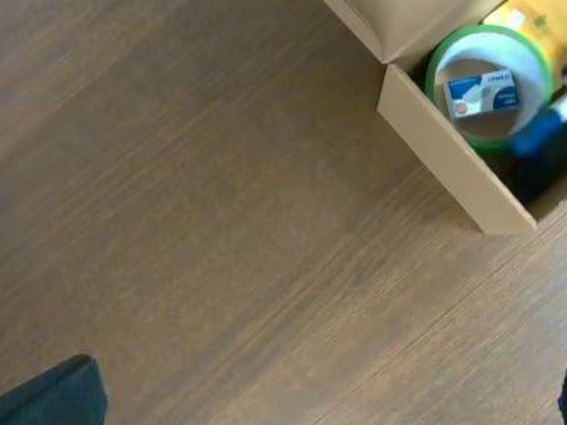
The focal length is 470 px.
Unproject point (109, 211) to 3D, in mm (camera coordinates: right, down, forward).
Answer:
(-142, -1, 406)

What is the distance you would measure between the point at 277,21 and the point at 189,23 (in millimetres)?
75

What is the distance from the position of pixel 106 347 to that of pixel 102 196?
4.84 inches

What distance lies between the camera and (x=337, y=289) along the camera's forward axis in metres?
0.374

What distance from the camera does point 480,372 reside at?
354 millimetres

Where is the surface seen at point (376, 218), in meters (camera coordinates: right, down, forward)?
(0.075, 0.005, 0.373)

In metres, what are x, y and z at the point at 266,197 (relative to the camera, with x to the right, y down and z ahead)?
(-0.013, -0.012, 0.387)

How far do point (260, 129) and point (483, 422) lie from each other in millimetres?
293

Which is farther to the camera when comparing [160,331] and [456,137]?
[160,331]

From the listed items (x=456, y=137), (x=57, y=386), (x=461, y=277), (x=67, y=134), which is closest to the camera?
(x=57, y=386)

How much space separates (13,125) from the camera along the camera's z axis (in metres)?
0.424

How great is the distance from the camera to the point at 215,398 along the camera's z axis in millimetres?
383

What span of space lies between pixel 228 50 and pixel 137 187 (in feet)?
0.450

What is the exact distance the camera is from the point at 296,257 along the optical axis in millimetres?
381

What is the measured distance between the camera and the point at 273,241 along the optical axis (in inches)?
15.13

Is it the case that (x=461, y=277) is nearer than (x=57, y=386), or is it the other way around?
(x=57, y=386)

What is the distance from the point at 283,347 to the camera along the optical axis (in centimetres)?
37.8

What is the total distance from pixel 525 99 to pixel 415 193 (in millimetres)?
110

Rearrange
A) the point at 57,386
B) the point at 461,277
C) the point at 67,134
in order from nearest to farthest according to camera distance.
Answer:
1. the point at 57,386
2. the point at 461,277
3. the point at 67,134

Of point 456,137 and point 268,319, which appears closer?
point 456,137

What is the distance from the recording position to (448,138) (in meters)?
0.274

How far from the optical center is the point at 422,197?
0.369 metres

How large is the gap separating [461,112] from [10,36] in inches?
15.15
